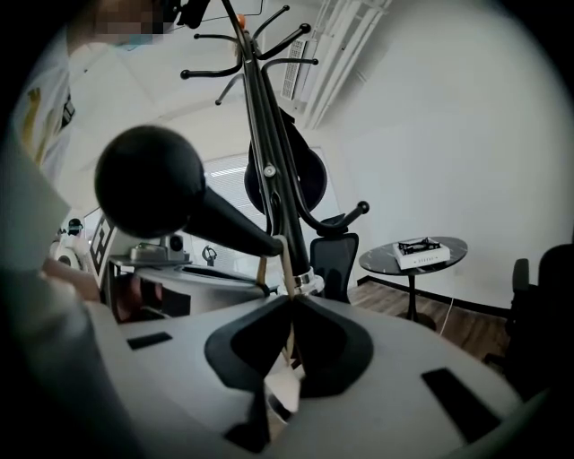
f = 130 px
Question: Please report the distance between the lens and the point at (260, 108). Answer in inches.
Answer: That's 5.5 inches.

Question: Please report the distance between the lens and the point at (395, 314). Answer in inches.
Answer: That's 40.6 inches.

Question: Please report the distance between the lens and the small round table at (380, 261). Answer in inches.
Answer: That's 32.2 inches.

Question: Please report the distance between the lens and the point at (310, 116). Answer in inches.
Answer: That's 70.6 inches.

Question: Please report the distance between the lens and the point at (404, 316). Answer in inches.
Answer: That's 37.3 inches.

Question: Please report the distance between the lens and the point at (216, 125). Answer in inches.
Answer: That's 68.2 inches.

